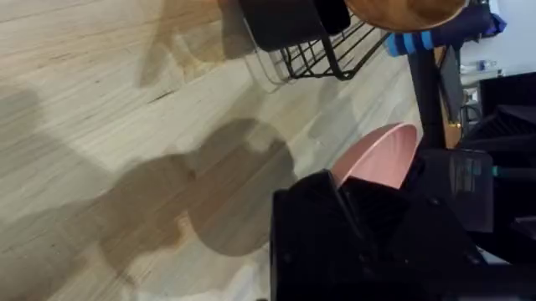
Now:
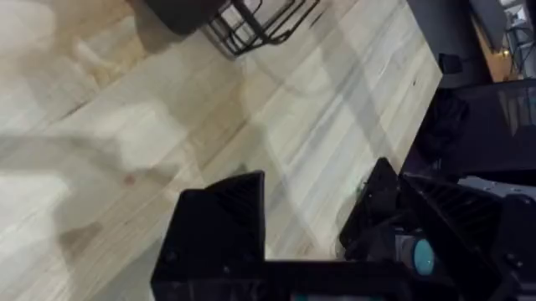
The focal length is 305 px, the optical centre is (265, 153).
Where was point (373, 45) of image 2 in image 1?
[383, 96]
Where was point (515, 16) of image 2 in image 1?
[470, 96]
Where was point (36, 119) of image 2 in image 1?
[129, 96]
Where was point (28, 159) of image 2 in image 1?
[115, 134]
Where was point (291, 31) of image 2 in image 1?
[353, 71]
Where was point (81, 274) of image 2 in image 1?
[136, 260]
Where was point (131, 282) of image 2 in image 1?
[175, 276]
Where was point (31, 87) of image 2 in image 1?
[131, 65]
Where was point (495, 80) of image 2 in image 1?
[447, 147]
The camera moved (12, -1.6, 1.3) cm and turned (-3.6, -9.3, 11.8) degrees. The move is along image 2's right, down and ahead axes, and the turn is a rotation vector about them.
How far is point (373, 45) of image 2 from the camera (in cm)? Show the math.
Match in image 1: (383, 96)
Lens distortion: small
Without the rotation = (383, 96) rotated by (3.6, 9.3, -11.8) degrees = (428, 40)
Disparity in x = 428 - 373 = 55 px
Pixels from centre = 428 - 265 = 163 px
Depth = (focal length × move right - pixels from centre × move ahead) / disparity = (305 × 12 - 163 × 1.3) / 55 = (3660 - 211.9) / 55 = 3448.1 / 55 = 62.7 cm
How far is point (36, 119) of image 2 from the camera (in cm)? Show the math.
Match in image 1: (129, 96)
Lens distortion: small
Without the rotation = (129, 96) rotated by (3.6, 9.3, -11.8) degrees = (173, 103)
Disparity in x = 173 - 36 = 137 px
Pixels from centre = 173 - 265 = -92 px
Depth = (focal length × move right - pixels from centre × move ahead) / disparity = (305 × 12 - (-92) × 1.3) / 137 = (3660 - (-119.6)) / 137 = 3779.6 / 137 = 27.6 cm
